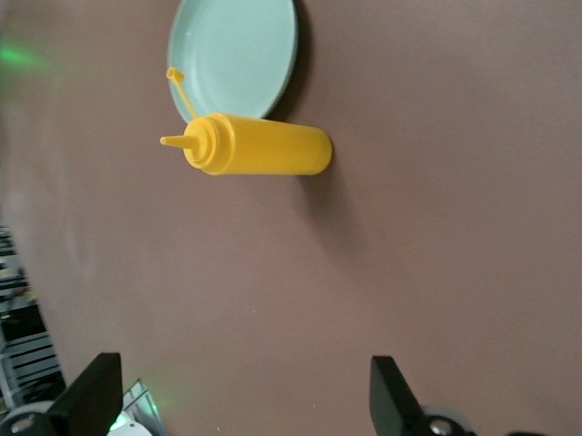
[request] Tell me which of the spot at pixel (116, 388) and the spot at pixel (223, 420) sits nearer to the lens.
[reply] The spot at pixel (116, 388).
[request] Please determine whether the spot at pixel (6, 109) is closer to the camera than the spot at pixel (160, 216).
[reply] No.
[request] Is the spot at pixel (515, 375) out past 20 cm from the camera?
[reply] Yes.
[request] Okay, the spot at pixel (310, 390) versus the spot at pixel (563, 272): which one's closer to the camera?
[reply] The spot at pixel (563, 272).
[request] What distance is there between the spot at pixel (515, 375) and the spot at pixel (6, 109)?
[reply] 107.8 cm.
